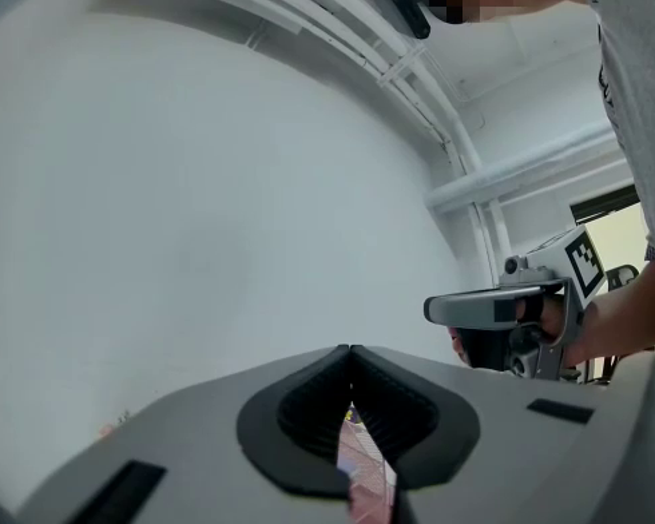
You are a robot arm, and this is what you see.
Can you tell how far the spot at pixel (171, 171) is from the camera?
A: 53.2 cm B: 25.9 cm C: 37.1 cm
A
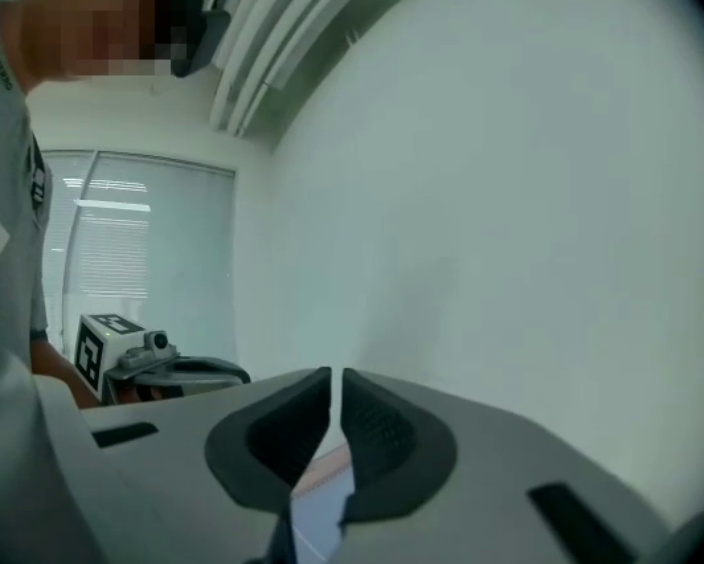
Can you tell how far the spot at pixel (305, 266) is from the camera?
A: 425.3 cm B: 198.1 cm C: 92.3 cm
C
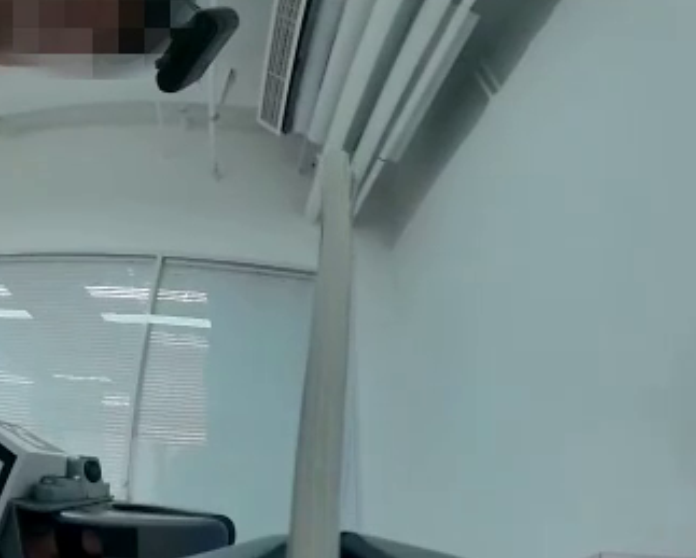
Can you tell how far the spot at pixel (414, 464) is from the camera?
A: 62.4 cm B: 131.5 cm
B
